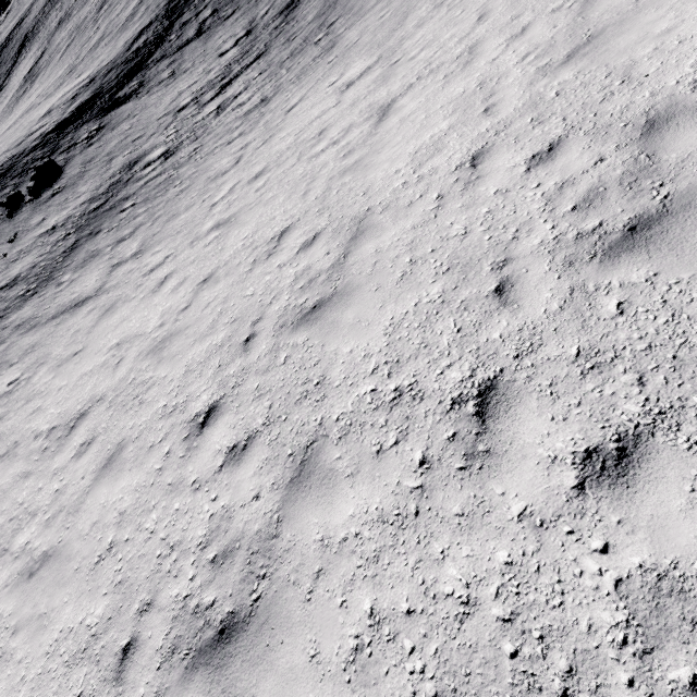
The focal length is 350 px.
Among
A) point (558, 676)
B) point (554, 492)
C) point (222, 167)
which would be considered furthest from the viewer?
point (222, 167)

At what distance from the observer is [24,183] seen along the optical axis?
2300 centimetres

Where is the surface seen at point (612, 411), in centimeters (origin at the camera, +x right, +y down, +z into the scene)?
(217, 51, 286)

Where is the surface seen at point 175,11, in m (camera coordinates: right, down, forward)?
(-13.39, -26.14, 27.03)

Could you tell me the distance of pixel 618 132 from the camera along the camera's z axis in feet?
14.3

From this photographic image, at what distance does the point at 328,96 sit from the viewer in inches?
440

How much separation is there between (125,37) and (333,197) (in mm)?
38286

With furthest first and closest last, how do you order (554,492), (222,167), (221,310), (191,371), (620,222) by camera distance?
(222,167)
(221,310)
(191,371)
(620,222)
(554,492)

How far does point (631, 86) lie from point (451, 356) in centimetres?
451

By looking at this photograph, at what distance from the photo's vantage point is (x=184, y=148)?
16359 millimetres

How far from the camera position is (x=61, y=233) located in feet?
54.7

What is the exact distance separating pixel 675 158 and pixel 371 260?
12.2 feet

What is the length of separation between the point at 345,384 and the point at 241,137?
13.4 meters

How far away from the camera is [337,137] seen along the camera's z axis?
9.13 m

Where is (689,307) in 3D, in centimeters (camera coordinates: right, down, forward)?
(291, -35, 297)

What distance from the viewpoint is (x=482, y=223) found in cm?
477

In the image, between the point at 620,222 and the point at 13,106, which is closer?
the point at 620,222

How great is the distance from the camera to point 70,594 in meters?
4.78

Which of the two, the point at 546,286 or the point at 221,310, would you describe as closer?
the point at 546,286

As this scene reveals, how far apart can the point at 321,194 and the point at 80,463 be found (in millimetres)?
7242

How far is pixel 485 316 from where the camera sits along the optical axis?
3963 millimetres

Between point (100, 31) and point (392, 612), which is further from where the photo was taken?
point (100, 31)

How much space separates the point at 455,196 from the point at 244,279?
445 cm
